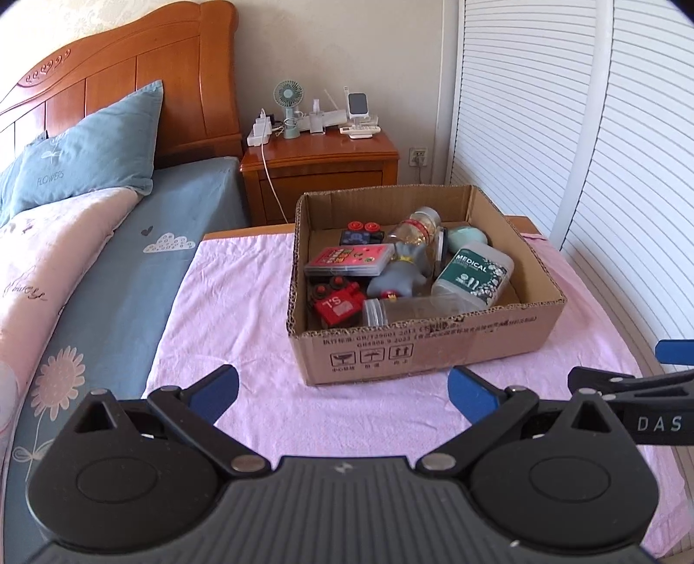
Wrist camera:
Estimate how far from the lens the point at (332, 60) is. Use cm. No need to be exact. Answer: That's 98 centimeters.
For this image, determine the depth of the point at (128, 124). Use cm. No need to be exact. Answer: That's 74 centimeters.
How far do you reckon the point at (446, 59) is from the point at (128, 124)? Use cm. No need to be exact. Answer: It comes to 117 centimeters.
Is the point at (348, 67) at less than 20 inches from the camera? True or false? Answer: false
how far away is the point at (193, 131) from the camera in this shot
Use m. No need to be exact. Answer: About 0.92 meters from the camera.
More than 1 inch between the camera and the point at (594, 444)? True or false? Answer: true
